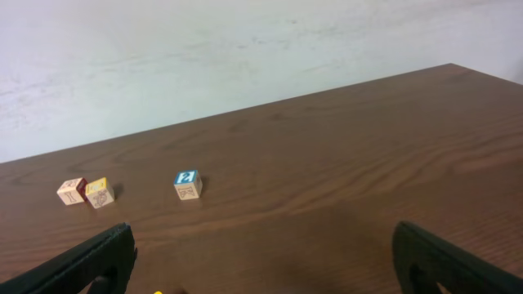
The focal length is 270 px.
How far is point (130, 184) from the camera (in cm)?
43.9
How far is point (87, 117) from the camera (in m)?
0.614
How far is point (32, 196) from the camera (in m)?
0.462
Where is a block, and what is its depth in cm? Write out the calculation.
Pixel: (188, 180)
Edges: (187, 170), (189, 199)
Apparent span = √((189 - 187)² + (199 - 170)²) = 29 px
True span ≈ 4.1 cm
Depth = focal length · true span / apparent span = 270 · 4.1 / 29 = 38.2 cm
